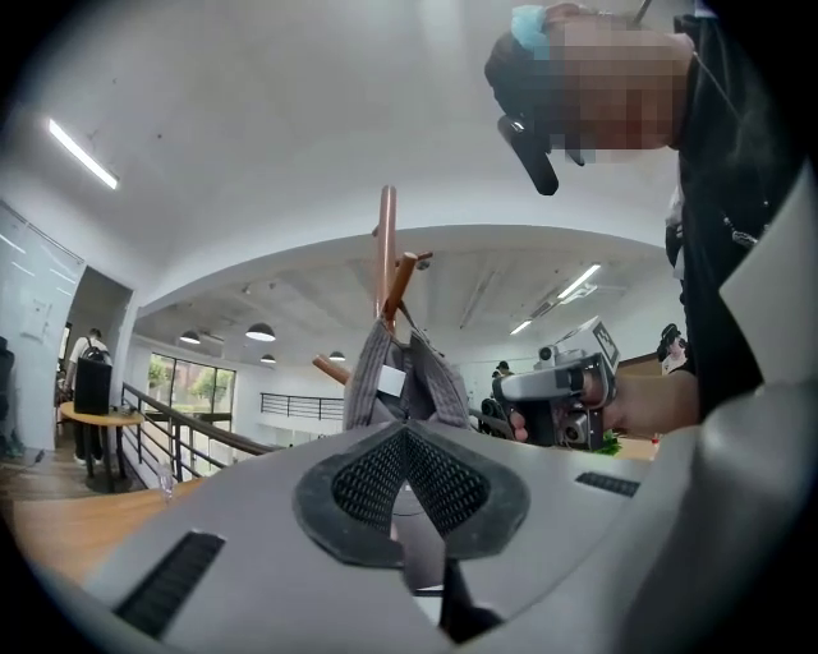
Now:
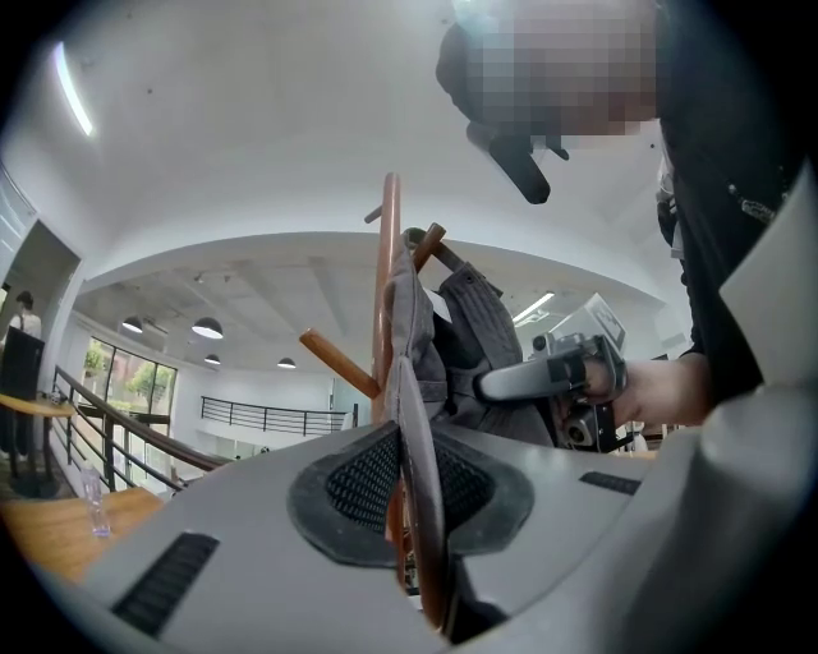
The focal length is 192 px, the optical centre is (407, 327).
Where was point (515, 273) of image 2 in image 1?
[556, 248]
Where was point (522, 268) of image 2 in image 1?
[558, 245]
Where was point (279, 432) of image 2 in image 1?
[334, 420]
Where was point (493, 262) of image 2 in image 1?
[531, 240]
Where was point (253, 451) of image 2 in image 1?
[311, 439]
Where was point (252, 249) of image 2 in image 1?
[291, 261]
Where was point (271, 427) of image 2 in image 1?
[327, 416]
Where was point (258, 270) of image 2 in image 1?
[301, 274]
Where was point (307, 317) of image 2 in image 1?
[352, 312]
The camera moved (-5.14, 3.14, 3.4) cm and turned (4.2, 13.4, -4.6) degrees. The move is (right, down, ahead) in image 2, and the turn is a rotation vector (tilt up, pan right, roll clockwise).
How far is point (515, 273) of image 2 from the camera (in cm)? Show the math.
Match in image 1: (556, 248)
Lens distortion: too large to triangulate
Depth by eye ≈ 123.3 cm
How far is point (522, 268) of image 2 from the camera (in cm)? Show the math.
Match in image 1: (558, 245)
Lens distortion: too large to triangulate
Depth by eye ≈ 116.0 cm
